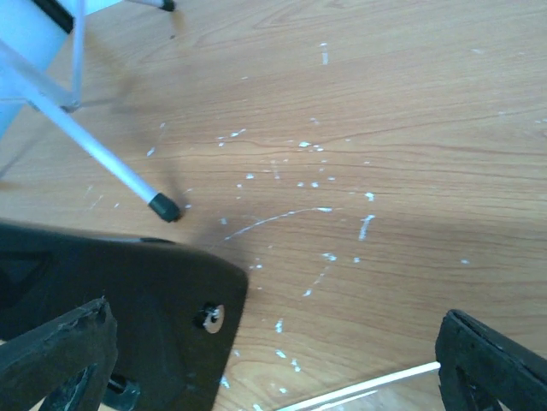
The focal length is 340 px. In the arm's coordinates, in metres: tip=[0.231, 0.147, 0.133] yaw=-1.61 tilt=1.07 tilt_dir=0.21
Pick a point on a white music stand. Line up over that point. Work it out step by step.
White music stand: pixel (35, 87)
Going straight down, the gripper lands at: (367, 360)
Error right in the picture ≈ -0.231 m
Error up in the picture ≈ 0.212 m
Picture right, in the arm's axes = (cos(yaw), sin(yaw)) = (cos(-1.61), sin(-1.61)) = (-0.039, -0.999)
Picture up, in the arm's axes = (-sin(yaw), cos(yaw)) = (0.999, -0.039)
Move = error right · picture right + error up · picture up = -0.231 · (-0.039, -0.999) + 0.212 · (0.999, -0.039) = (0.221, 0.223) m
Goal = tip + move = (0.231, 0.147) + (0.221, 0.223) = (0.452, 0.370) m
Length of the move = √(0.221² + 0.223²) = 0.314 m
Lined up before moving (within 0.02 m)? 0.314 ≥ 0.02, so no
